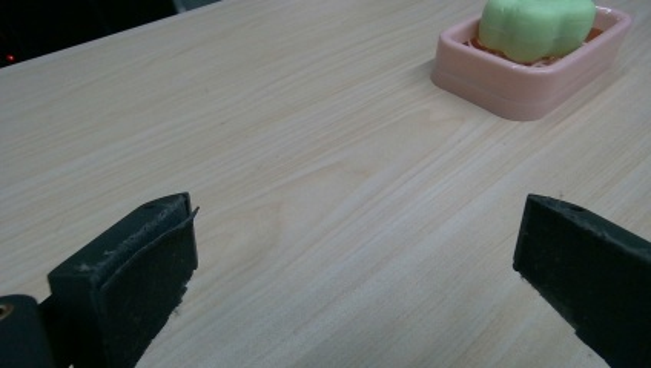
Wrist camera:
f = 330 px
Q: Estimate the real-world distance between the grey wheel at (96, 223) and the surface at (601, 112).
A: I can't tell, because I don't see any grey wheel.
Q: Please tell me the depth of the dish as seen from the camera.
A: It's 0.21 meters away.
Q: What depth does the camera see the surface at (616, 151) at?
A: Roughly 0.19 meters.
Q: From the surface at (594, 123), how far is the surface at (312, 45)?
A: Around 0.23 meters.
